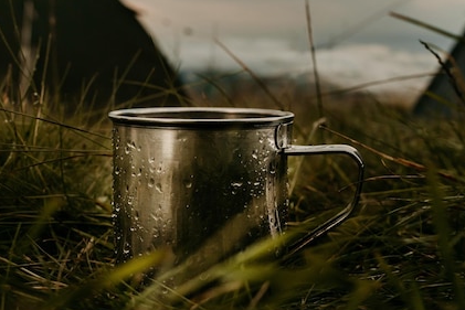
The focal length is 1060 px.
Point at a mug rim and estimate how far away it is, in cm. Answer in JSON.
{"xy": [199, 116], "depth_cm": 54.0}
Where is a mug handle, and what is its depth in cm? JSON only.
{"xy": [345, 210], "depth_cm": 48.4}
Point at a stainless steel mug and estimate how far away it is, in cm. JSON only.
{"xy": [205, 180], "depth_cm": 46.2}
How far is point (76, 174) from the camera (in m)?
0.613
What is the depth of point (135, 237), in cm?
48.0
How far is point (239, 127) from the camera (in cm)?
46.1
